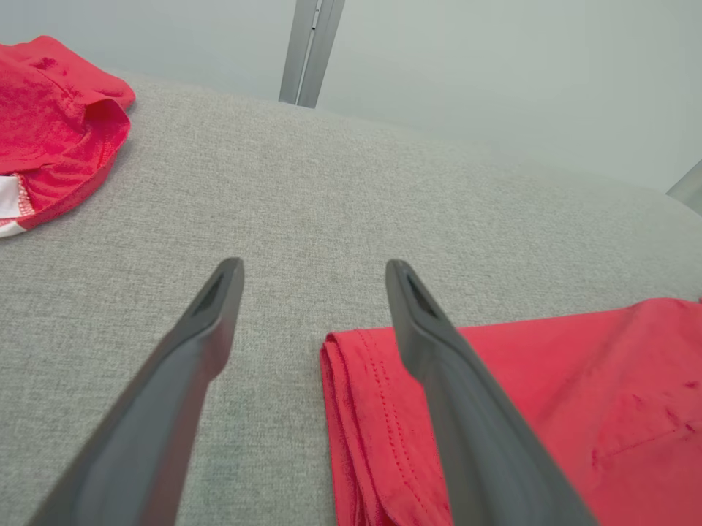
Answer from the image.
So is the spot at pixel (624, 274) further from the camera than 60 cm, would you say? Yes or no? no
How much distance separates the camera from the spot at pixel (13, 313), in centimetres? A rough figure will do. 14 cm
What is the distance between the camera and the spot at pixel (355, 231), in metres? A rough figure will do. 0.24 m
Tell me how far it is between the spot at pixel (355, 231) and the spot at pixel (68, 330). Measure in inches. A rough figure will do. 7 in
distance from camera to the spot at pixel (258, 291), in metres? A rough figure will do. 0.19 m
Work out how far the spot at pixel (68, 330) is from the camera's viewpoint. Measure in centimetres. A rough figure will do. 14 cm
